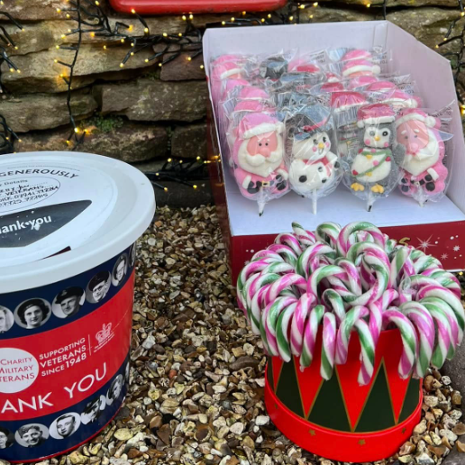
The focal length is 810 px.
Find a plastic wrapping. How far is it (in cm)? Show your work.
Location: (312, 152)
Edges: (310, 100), (316, 214)
Size in pixels = sqrt((316 - 310)^2 + (214 - 100)^2) = 114 px
Actual size: about 11.5 cm
Depth = focal length * actual size / size in pixels = 810 * 11.5 / 114 = 81.7 cm
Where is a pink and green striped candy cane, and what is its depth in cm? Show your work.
Location: (423, 334)
Edges: (415, 302), (426, 374)
Size in pixels = sqrt((426 - 415)^2 + (374 - 302)^2) = 73 px
Actual size: about 5.6 cm
Depth = focal length * actual size / size in pixels = 810 * 5.6 / 73 = 62.1 cm
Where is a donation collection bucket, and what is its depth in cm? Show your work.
Location: (19, 293)
Edges: (13, 155), (30, 460)
Size in pixels = sqrt((30 - 13)^2 + (460 - 155)^2) = 305 px
Actual size: about 25.3 cm
Depth = focal length * actual size / size in pixels = 810 * 25.3 / 305 = 67.2 cm
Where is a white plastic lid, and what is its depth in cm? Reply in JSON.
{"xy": [11, 223], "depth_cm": 67.6}
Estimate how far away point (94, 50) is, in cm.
101.3
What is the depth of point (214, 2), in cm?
98.9
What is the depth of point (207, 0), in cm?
98.7
